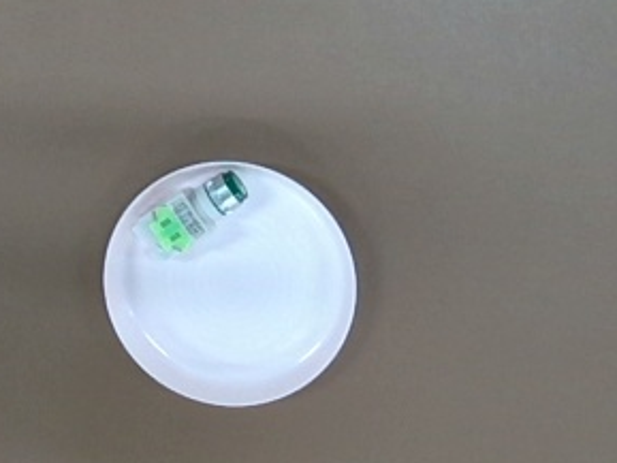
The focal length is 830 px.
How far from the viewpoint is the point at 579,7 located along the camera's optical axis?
55.8 cm

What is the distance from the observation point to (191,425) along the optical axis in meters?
0.640

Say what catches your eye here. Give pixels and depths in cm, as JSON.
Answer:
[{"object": "pink plate", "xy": [255, 316], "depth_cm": 61.5}]

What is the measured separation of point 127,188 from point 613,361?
375 millimetres

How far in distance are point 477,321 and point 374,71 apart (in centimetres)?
19.4

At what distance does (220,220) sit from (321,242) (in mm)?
74

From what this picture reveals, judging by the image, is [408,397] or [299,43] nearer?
[299,43]

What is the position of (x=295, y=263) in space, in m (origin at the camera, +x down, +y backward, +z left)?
(0.024, -0.604, 0.010)

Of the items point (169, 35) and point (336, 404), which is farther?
point (336, 404)

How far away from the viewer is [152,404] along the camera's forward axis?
638mm

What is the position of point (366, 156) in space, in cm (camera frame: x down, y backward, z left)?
(-5.2, -58.7, -3.9)

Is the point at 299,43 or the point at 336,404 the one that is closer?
the point at 299,43

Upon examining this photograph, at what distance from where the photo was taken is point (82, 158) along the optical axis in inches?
23.56

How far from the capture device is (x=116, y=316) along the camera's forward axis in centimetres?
60.4

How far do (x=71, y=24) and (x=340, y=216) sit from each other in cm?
23.4

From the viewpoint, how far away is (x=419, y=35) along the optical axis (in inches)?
22.32

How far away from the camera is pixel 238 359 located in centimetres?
62.1

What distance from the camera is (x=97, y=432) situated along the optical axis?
2.117 feet
